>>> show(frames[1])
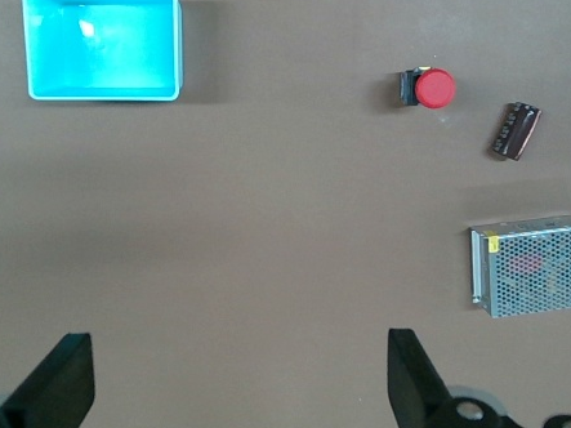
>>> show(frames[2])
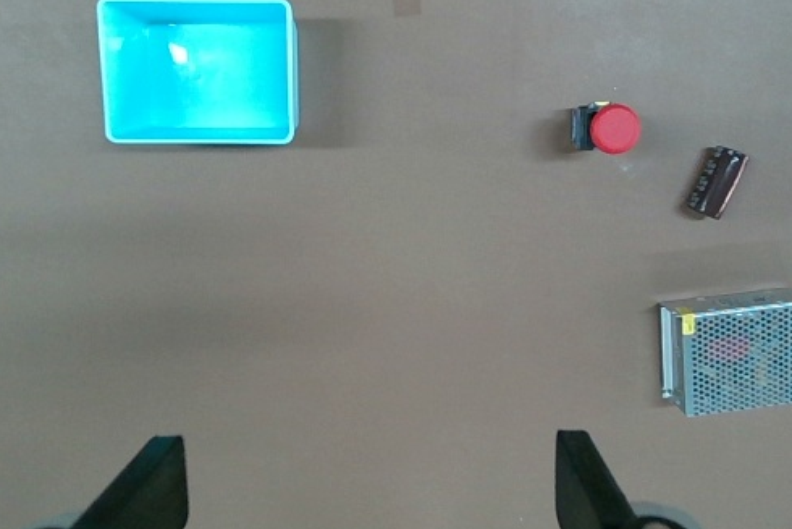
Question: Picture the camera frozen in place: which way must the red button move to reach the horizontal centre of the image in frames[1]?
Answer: left

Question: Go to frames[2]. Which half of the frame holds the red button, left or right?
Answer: right

